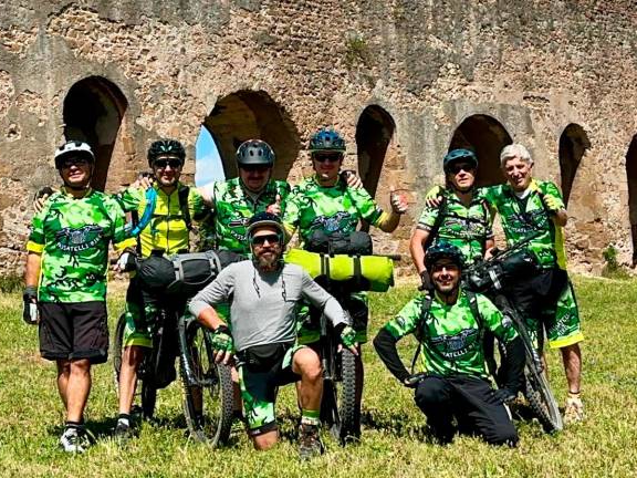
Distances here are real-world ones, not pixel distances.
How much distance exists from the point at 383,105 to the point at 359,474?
13.2 metres

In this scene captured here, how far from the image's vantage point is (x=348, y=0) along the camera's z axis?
17171 millimetres

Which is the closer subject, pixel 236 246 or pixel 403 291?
pixel 236 246

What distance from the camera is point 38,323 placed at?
5681mm

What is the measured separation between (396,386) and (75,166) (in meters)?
3.17

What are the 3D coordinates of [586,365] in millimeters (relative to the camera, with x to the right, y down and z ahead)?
(2338, 1104, 8818)

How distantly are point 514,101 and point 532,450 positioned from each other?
14.9 m

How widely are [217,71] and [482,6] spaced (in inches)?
242

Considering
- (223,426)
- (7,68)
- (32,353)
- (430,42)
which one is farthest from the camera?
(430,42)

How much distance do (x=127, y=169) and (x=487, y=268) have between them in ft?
30.4

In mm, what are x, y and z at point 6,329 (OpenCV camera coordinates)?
(-3214, 927, 10410)

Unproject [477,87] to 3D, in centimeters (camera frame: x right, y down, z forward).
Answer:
(294, -280, 1875)

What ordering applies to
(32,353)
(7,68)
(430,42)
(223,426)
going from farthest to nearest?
(430,42)
(7,68)
(32,353)
(223,426)

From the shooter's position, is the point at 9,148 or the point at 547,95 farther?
the point at 547,95

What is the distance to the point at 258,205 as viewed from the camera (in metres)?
5.99

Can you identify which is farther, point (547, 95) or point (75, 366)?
point (547, 95)

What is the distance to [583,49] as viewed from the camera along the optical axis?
20.5m

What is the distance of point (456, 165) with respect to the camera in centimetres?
609

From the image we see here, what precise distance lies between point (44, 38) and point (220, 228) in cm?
848

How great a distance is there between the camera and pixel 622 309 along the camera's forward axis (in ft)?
44.5

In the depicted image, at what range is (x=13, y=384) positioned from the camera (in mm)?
7811

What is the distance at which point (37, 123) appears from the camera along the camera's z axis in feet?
44.2

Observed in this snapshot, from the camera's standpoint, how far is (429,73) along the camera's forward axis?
18.0m
